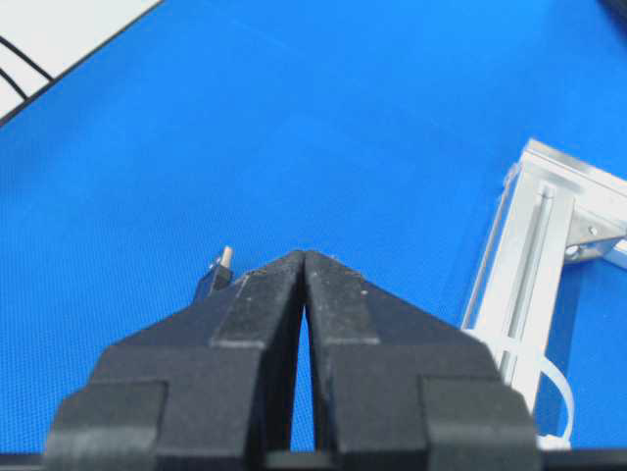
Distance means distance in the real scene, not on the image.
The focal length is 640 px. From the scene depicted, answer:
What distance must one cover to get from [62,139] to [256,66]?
0.120m

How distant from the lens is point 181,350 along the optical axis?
0.091 metres

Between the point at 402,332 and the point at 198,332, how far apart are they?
0.031 meters

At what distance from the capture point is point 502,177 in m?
0.351

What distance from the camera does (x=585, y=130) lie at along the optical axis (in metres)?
0.396

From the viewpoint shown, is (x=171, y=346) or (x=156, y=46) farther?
(x=156, y=46)

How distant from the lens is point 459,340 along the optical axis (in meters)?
0.094

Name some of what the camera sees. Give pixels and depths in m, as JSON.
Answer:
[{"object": "plug", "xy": [217, 270], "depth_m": 0.257}]

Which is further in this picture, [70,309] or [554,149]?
[554,149]

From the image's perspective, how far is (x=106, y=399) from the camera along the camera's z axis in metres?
0.079

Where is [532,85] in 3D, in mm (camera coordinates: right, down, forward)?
(145, -103, 415)

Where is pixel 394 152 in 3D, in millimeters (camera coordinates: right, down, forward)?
(46, -50, 345)

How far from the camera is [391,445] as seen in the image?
0.253 feet

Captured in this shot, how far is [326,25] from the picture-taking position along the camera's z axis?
0.407 metres

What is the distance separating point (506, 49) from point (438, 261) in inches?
8.21

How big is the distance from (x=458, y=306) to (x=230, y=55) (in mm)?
193

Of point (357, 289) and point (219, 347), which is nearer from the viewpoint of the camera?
point (219, 347)

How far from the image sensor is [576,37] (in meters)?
0.469
